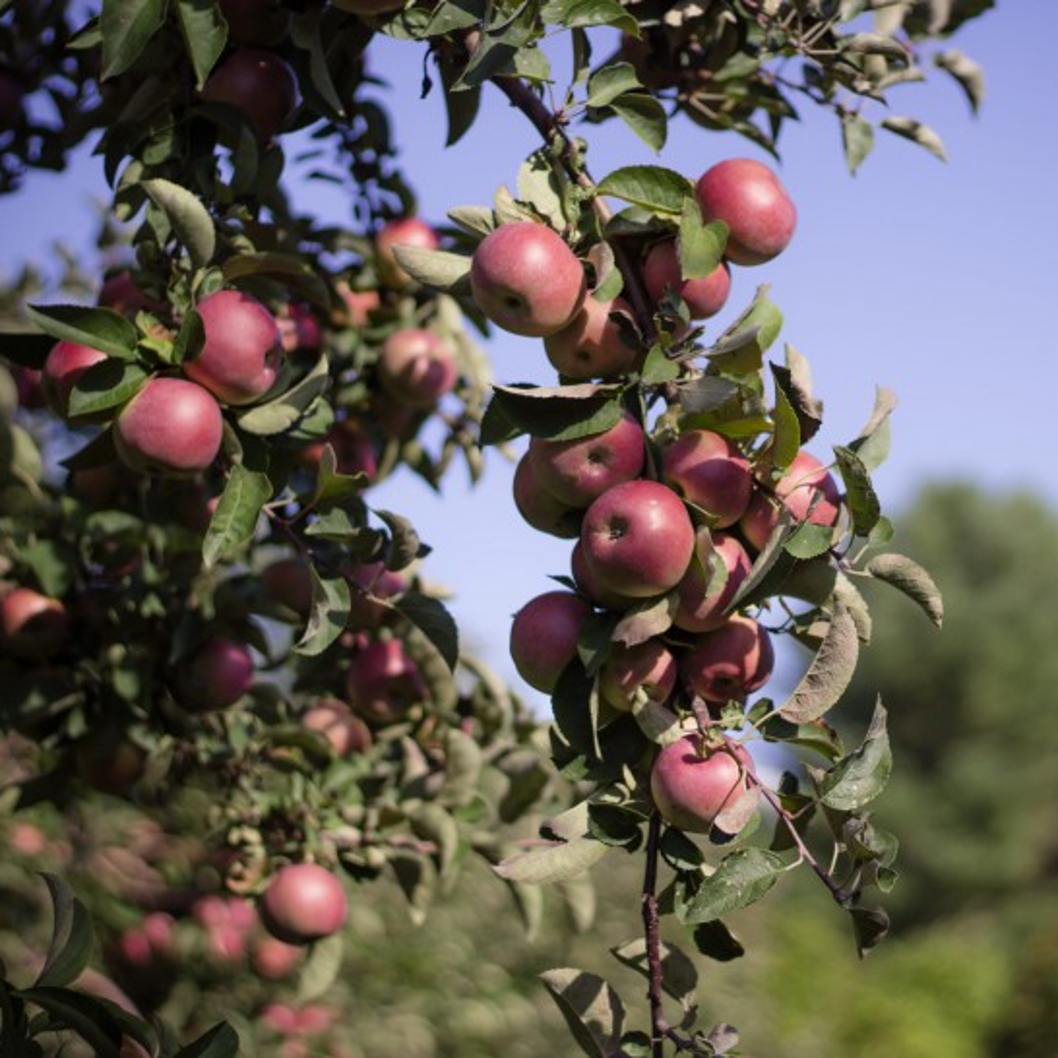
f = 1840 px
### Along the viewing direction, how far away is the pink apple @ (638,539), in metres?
1.046

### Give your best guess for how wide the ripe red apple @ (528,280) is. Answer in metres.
0.069

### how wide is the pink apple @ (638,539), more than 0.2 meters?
no

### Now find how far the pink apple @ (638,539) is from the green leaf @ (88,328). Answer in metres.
0.412

